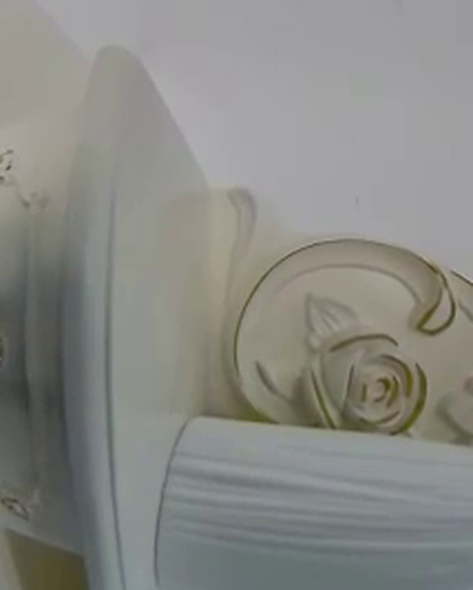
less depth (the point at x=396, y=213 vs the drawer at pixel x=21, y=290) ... The drawer at pixel x=21, y=290.
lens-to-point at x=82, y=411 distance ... 6.9 cm.
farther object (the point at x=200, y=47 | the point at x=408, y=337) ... The point at x=200, y=47.
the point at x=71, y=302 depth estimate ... 7.0 cm.
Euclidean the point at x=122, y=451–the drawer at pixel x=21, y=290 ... 5.9 cm.
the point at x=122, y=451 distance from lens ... 7.9 cm.
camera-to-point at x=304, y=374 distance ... 19.4 cm.
